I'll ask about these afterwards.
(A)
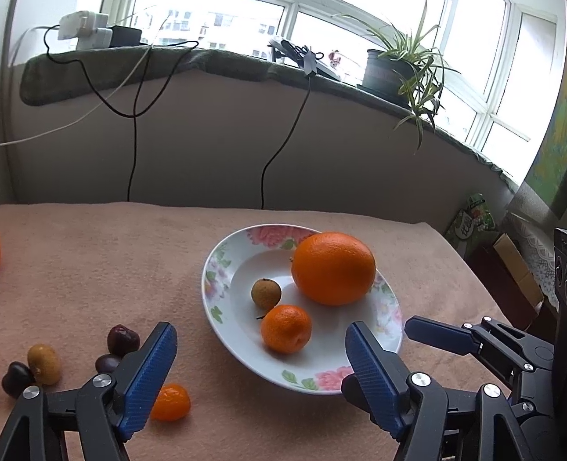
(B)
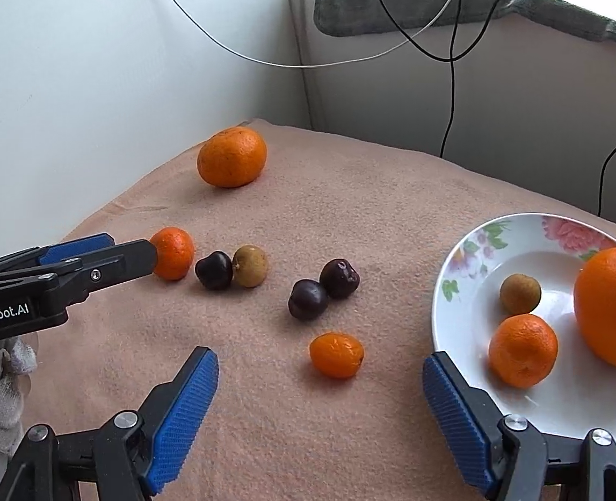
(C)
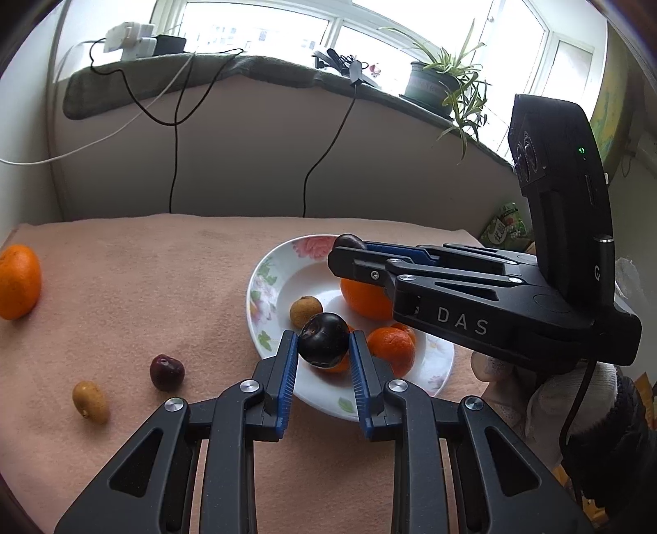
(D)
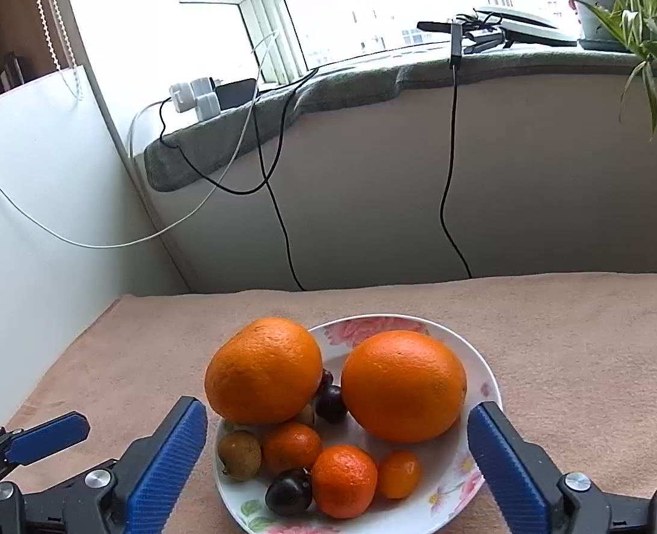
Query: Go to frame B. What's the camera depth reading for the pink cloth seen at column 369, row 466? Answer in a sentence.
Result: I'd say 12.8 centimeters.
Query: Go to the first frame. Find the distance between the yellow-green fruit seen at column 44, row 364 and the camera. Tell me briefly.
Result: 10.5 centimeters or so.
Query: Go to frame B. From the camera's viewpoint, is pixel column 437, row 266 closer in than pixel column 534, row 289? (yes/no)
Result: No
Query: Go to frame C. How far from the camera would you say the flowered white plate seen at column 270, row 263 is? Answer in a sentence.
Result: I'd estimate 20.3 centimeters.
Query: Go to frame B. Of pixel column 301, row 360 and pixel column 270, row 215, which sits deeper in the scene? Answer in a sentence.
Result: Pixel column 270, row 215 is deeper.
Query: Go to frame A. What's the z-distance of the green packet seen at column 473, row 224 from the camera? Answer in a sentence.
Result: The camera is 71.1 centimeters from the green packet seen at column 473, row 224.
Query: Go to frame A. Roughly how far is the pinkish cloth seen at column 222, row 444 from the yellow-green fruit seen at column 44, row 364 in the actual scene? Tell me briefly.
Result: Approximately 12.8 centimeters.
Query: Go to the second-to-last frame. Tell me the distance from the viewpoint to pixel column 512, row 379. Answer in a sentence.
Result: Its depth is about 9.1 centimeters.
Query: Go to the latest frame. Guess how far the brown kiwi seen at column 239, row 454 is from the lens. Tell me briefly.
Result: Maybe 18.3 centimeters.
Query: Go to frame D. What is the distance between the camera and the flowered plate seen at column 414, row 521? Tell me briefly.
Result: About 14.0 centimeters from the camera.
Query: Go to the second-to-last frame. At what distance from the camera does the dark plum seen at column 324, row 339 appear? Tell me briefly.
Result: Depth: 11.3 centimeters.
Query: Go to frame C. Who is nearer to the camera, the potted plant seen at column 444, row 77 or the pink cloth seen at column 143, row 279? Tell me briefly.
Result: Should be the pink cloth.
